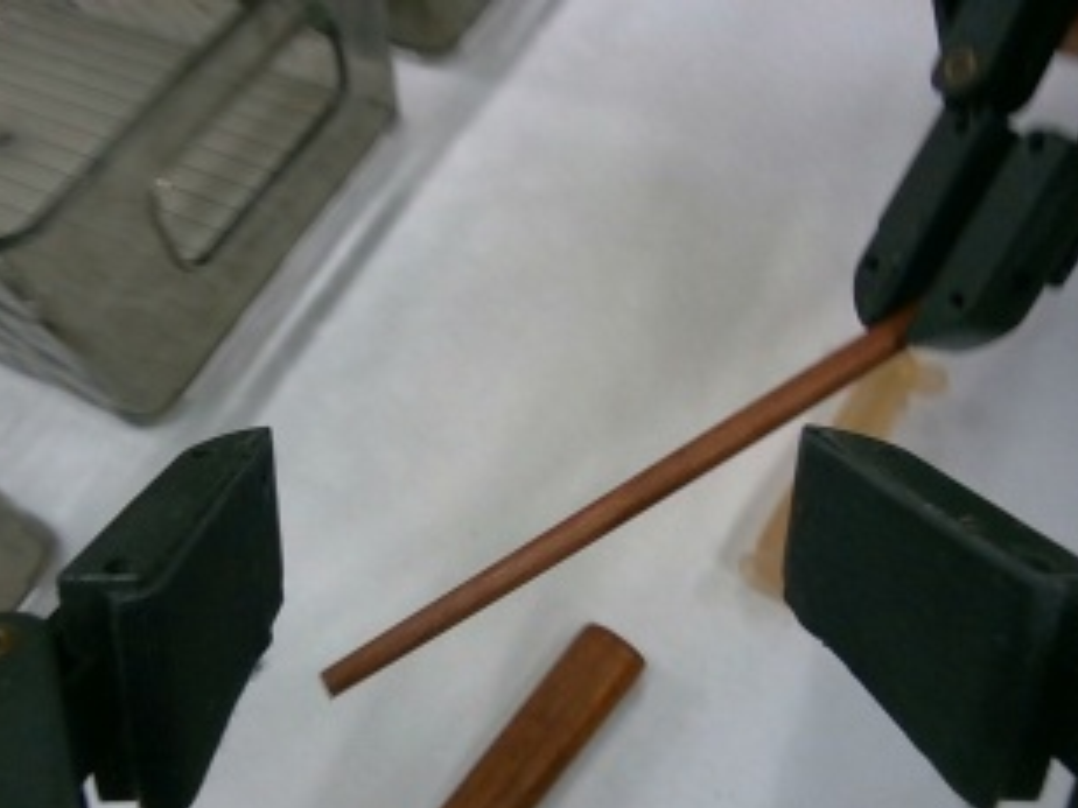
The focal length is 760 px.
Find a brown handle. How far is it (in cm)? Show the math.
Pixel: (579, 694)
Opposite edges: (509, 727), (561, 768)
Span in pixels = √((561 - 509)² + (768 - 727)²) = 66 px
Physical span ≈ 1.4 cm
Depth = focal length · physical span / span in pixels = 760 · 1.4 / 66 = 16.1 cm
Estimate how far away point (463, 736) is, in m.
0.17
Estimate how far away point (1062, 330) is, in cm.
21.9
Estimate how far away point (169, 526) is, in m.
0.07
